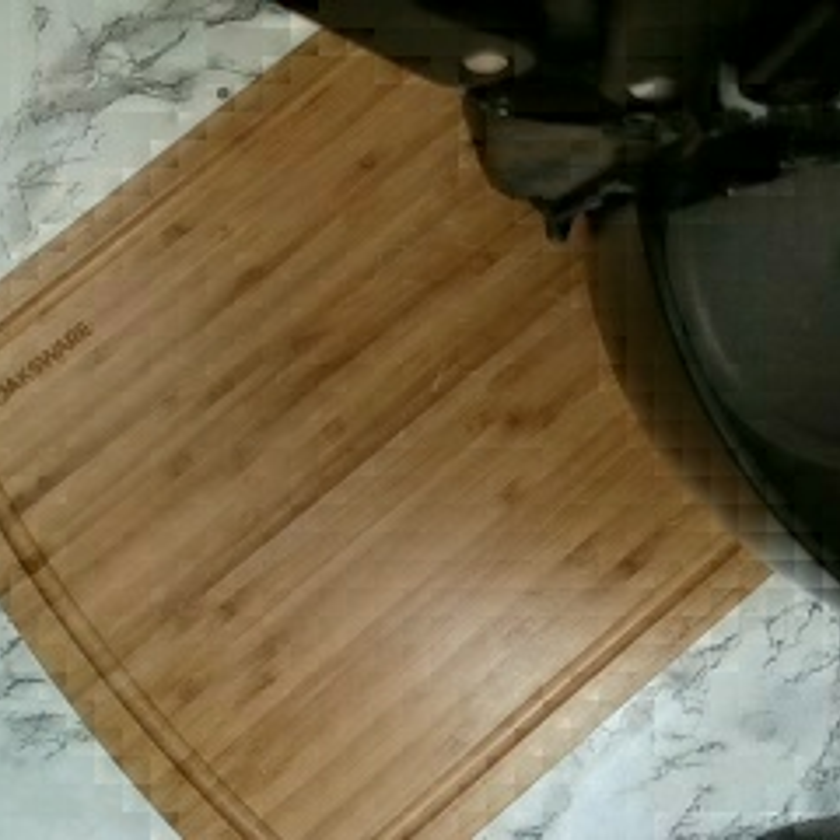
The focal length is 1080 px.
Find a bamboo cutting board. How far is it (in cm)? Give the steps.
Pixel: (313, 474)
Edges: (106, 203), (548, 764)
Size in pixels = sqrt((548 - 106)^2 + (764 - 203)^2) = 714 px
Real size ≈ 29.7 cm
Depth = focal length * real size / size in pixels = 1080 * 29.7 / 714 = 44.9 cm
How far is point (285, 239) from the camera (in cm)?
45.7
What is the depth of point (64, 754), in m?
0.434
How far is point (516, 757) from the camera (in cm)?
41.3
